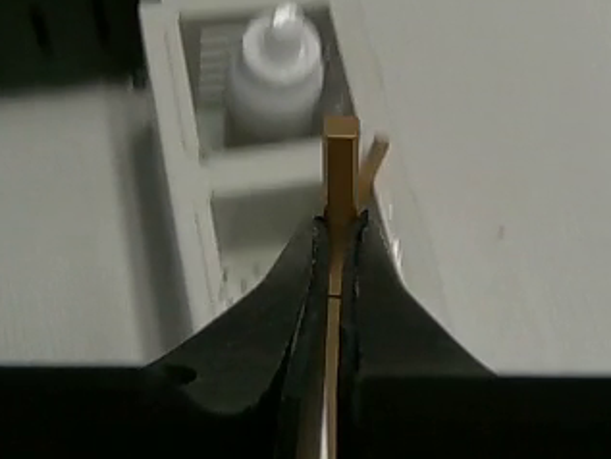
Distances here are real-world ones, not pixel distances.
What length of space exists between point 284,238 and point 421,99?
0.164 meters

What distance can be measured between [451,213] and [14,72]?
277 mm

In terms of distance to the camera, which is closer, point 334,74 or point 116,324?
point 334,74

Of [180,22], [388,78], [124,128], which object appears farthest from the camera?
[388,78]

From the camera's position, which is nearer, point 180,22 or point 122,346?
point 180,22

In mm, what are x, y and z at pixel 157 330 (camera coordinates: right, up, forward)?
(-82, -56, 441)

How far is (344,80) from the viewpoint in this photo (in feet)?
1.186

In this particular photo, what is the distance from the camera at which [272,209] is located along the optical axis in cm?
36.1

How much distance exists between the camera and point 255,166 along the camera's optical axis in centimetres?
33.7

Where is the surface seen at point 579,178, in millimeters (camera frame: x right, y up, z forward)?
(189, 35, 505)

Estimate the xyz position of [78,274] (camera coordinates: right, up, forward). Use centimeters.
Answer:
(-12.8, -2.5, 44.5)

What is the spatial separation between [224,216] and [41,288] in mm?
142

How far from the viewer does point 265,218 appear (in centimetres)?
37.0

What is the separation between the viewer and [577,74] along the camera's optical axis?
531mm

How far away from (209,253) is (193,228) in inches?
0.52

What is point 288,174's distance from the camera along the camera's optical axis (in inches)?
13.30

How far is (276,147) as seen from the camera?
0.357 meters

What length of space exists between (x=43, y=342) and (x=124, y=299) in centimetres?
4.7

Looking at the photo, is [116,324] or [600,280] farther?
[600,280]

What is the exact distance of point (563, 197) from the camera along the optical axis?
0.499m

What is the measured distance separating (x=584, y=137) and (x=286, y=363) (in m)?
0.482

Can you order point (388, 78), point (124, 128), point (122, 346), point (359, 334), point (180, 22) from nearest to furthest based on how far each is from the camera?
point (359, 334), point (180, 22), point (122, 346), point (124, 128), point (388, 78)

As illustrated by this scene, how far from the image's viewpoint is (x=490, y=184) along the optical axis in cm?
49.5
